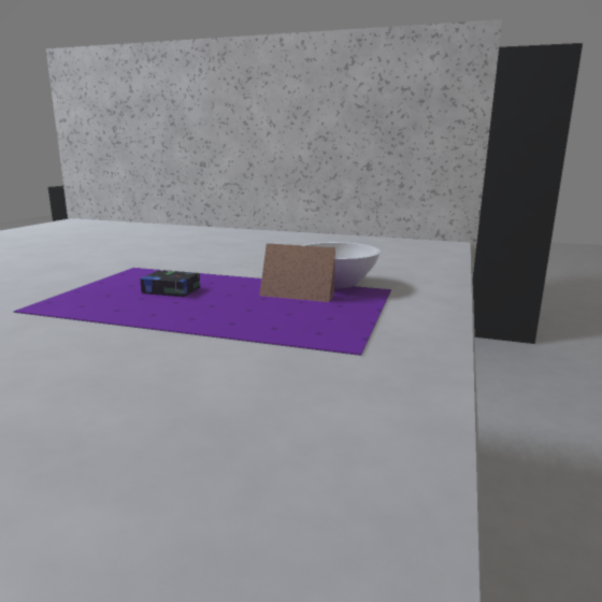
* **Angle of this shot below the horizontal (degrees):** 17
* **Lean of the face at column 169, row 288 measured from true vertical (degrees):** 0
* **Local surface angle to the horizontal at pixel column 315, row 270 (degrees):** 66
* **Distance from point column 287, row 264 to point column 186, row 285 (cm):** 12.7
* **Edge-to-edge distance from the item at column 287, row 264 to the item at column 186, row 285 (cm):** 8.6
